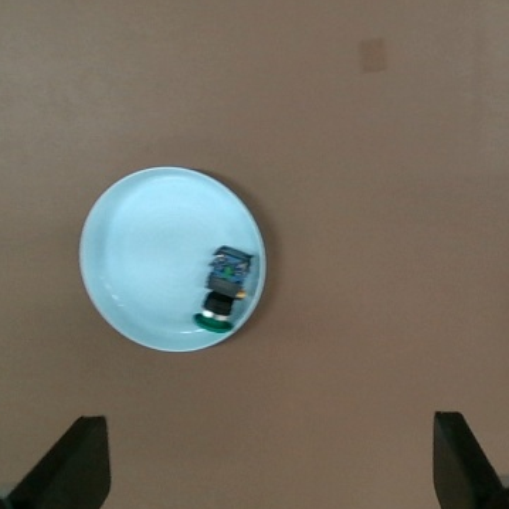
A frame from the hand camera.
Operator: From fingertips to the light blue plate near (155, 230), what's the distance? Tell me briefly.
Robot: 41 centimetres.
